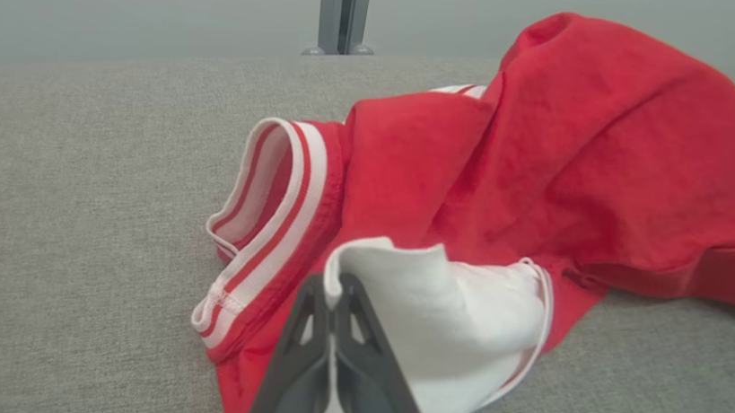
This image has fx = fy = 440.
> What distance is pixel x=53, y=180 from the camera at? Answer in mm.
About 234 millimeters
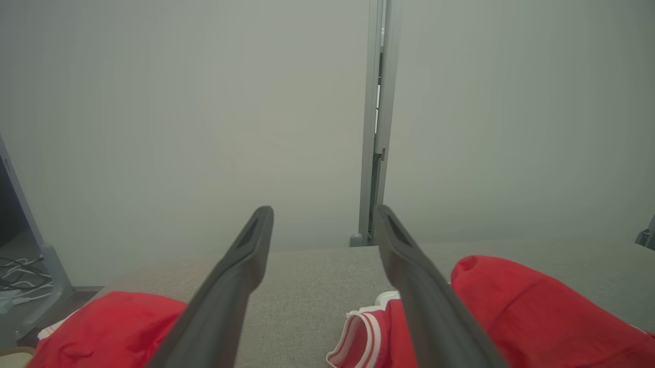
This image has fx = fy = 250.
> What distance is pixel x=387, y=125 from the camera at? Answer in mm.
About 681 millimeters
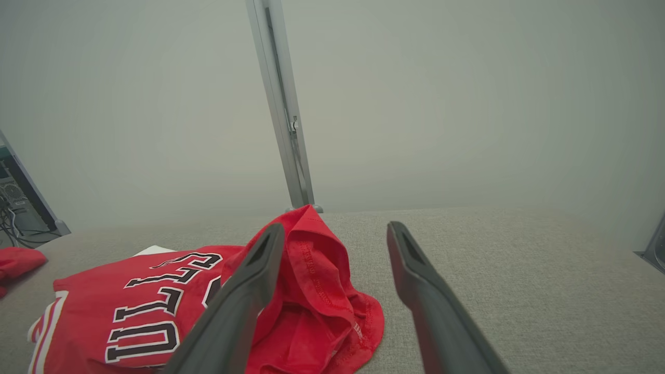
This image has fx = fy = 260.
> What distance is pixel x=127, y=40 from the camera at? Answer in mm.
About 630 millimeters
